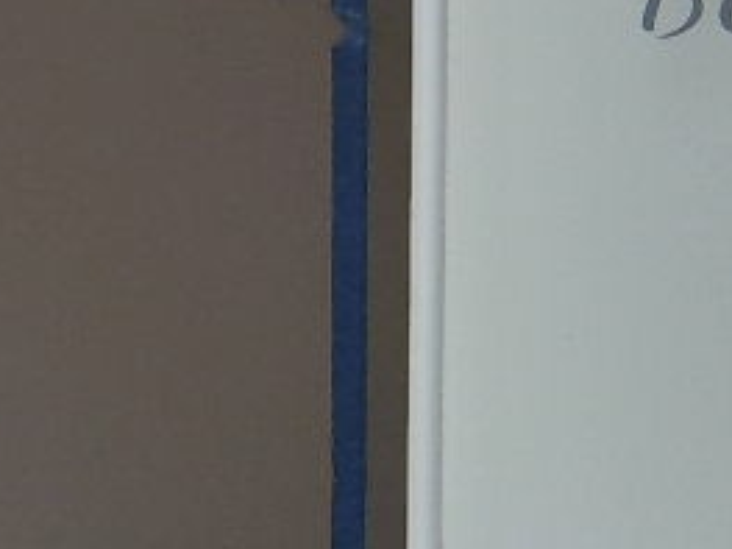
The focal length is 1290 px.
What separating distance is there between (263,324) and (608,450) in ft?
0.343

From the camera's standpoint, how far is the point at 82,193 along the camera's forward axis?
358mm

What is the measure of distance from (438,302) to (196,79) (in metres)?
0.093

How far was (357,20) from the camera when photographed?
36.0cm

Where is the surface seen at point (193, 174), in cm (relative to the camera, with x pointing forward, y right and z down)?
(36.1, -4.8, -2.8)

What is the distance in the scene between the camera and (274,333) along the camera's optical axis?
0.369 m

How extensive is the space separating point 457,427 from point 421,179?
72 millimetres

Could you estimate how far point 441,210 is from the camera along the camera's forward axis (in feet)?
1.206

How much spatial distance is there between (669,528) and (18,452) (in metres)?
0.188

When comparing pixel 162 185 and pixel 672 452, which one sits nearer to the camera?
pixel 162 185

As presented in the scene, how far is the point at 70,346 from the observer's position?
14.32 inches

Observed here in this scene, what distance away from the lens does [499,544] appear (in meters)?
0.382

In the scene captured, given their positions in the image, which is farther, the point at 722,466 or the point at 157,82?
the point at 722,466

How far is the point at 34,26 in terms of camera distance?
13.81 inches

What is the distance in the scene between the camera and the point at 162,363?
0.367 metres

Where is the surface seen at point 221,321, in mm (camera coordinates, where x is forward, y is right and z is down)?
(367, -41, 13)

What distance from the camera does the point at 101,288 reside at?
1.189 ft

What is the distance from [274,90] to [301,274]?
5.3 centimetres

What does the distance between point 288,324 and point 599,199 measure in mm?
94

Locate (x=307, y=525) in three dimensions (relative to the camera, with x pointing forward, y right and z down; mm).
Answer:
(378, -17, 72)
